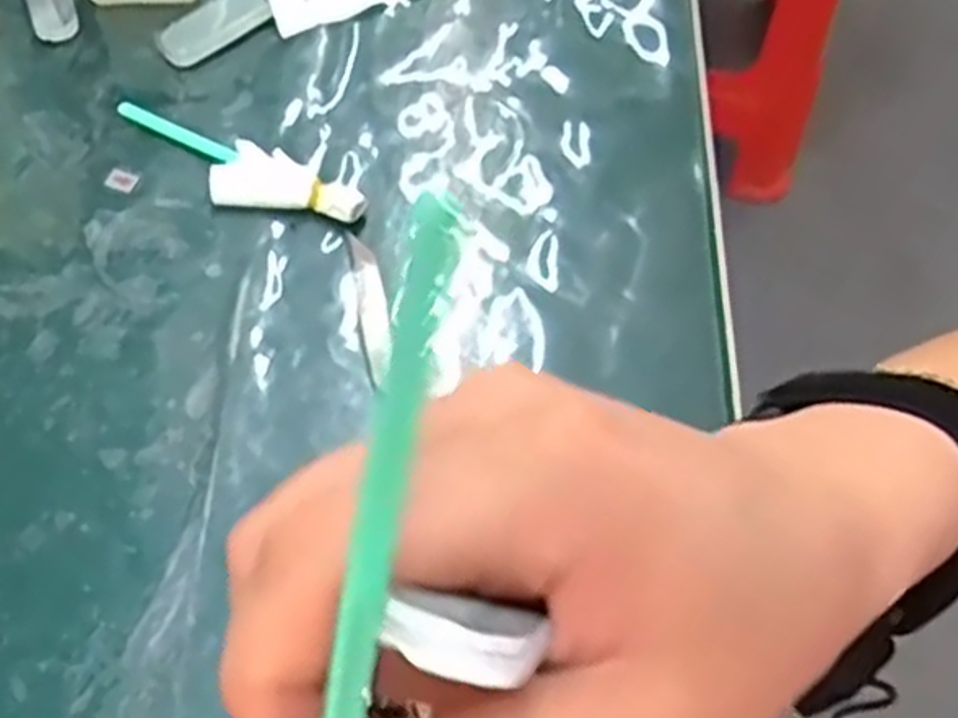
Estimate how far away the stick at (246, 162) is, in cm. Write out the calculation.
Endpoints: (120, 114), (362, 194)
True span ≈ 10.4 cm
Span in the image = √((362 - 120)² + (194 - 114)²) = 255 px
Focal length ≈ 1000 px
Distance = focal length × true span / span in the image = 1000 × 10.4 / 255 = 40.8 cm
